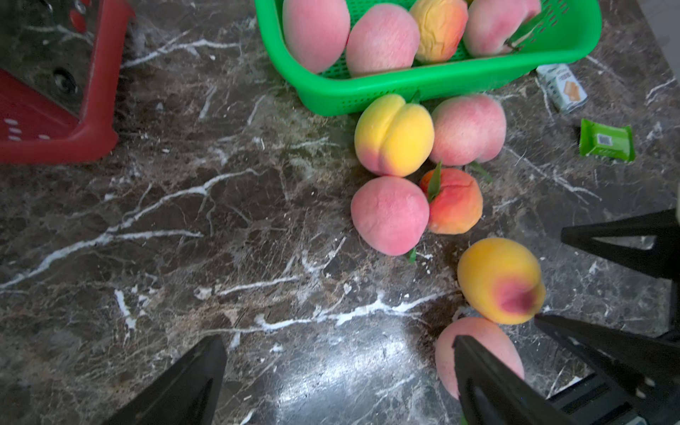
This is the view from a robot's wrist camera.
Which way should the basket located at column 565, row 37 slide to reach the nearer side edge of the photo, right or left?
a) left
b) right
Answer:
b
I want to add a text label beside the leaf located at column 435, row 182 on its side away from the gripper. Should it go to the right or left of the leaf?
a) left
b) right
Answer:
b
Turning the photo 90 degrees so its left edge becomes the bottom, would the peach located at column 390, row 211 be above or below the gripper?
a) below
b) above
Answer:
b
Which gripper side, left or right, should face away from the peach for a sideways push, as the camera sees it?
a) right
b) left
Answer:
b
